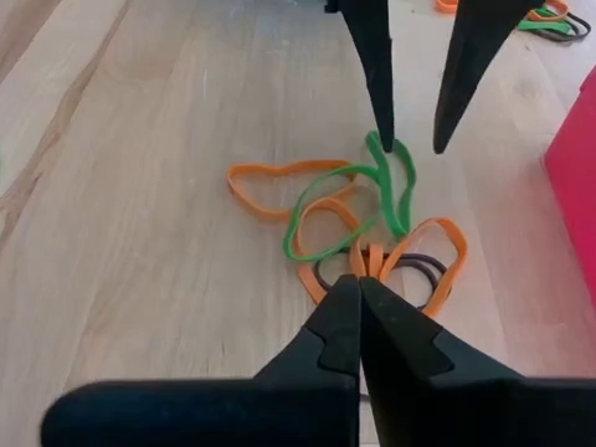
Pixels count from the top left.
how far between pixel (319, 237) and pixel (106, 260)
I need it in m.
0.101 m.
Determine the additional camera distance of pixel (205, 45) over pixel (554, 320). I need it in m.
0.097 m.
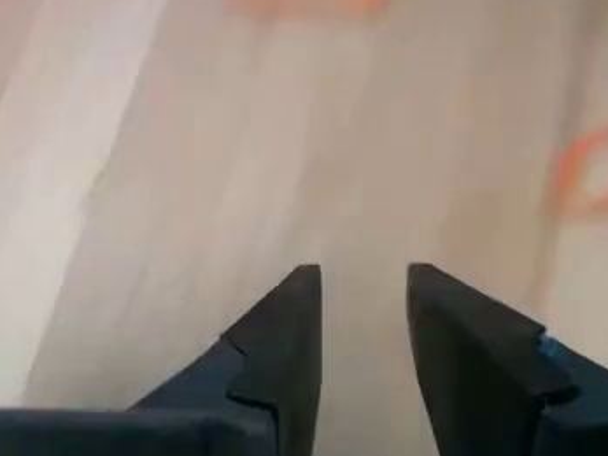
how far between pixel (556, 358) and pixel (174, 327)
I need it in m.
0.173 m.
